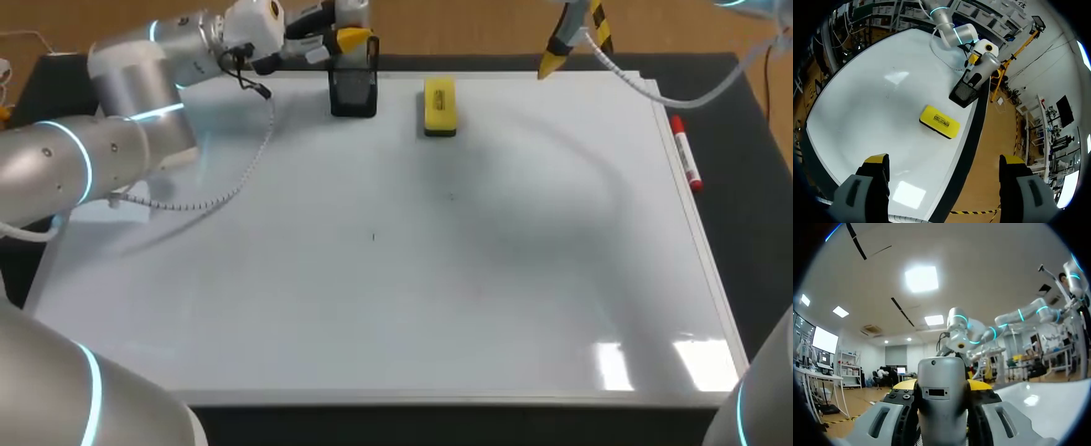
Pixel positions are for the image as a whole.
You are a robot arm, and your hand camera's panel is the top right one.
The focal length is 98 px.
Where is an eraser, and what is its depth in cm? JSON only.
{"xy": [939, 122], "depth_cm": 26.4}
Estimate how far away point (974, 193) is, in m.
0.934
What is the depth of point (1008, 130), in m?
1.597
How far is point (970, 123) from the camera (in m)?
0.332
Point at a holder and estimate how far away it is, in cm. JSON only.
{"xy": [967, 91], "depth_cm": 27.6}
